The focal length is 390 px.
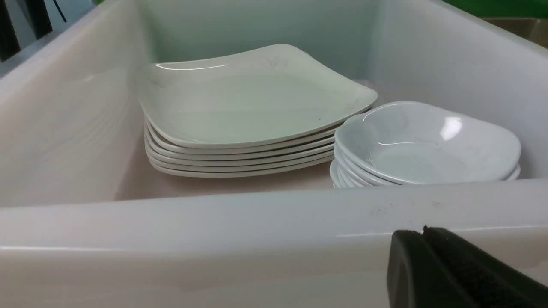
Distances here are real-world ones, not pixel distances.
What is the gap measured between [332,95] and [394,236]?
0.36 metres

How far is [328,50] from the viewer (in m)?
0.60

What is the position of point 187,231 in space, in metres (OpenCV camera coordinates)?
(-0.032, 0.026, 0.141)

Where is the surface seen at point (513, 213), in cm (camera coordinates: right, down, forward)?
(8.5, 2.0, 13.9)

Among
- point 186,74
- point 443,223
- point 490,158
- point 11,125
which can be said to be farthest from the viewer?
point 186,74

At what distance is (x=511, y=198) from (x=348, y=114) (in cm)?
24.9

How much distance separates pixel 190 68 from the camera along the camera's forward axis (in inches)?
20.82

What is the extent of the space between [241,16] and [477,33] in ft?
1.06

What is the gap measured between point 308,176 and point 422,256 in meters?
0.30

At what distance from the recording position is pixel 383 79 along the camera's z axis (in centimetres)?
56.1

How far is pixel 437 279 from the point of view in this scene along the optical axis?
0.09m

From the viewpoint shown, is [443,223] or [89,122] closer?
[443,223]

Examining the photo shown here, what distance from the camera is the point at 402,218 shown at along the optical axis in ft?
0.46

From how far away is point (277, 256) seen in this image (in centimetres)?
13.6

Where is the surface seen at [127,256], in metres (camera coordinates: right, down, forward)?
(-0.052, 0.034, 0.136)

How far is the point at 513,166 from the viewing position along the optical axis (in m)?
0.27

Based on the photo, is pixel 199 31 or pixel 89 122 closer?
pixel 89 122

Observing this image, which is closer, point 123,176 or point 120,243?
point 120,243

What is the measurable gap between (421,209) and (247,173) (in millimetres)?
243

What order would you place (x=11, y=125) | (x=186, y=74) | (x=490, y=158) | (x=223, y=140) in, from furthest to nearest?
(x=186, y=74)
(x=223, y=140)
(x=490, y=158)
(x=11, y=125)

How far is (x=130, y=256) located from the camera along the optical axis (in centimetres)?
13.6

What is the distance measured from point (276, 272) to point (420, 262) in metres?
0.06

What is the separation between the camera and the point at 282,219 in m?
0.14
